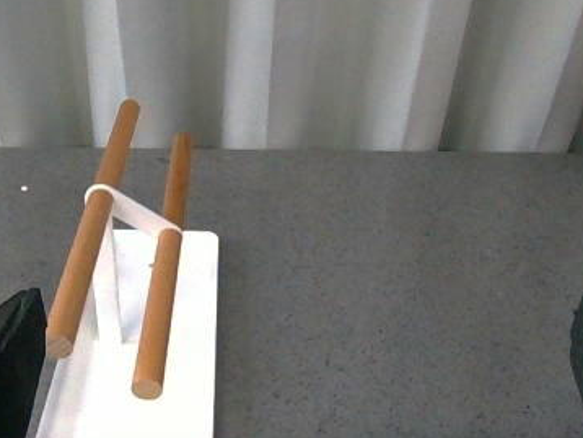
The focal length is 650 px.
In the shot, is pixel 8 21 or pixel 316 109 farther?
pixel 316 109

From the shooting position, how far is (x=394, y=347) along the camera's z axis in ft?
1.608

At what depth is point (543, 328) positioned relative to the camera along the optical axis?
524 millimetres

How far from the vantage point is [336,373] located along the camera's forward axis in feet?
1.526

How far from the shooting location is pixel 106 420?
41.1 cm

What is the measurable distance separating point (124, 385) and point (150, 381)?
0.144 m

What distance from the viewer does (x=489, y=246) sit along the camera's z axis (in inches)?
23.79

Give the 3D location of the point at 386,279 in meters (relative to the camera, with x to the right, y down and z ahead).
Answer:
(0.078, 0.050, 0.554)

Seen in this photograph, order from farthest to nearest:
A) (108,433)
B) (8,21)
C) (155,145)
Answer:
1. (155,145)
2. (8,21)
3. (108,433)

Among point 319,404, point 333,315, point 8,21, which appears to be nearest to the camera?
point 319,404

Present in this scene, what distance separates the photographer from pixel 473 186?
27.14 inches

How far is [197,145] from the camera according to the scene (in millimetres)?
735

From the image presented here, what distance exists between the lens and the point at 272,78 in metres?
0.662

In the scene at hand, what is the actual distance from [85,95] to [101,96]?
0.038 m

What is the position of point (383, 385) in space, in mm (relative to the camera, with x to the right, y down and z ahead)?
(62, 114, 460)

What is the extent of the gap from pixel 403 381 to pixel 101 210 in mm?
241

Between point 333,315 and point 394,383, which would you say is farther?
point 333,315

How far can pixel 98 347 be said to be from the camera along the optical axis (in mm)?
460

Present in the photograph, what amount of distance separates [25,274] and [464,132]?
0.519 meters

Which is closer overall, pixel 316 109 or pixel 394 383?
pixel 394 383

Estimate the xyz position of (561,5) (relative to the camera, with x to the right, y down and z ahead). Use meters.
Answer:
(0.269, -0.214, 0.657)

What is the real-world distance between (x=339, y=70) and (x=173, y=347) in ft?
1.240

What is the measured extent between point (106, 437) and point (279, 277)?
0.196m
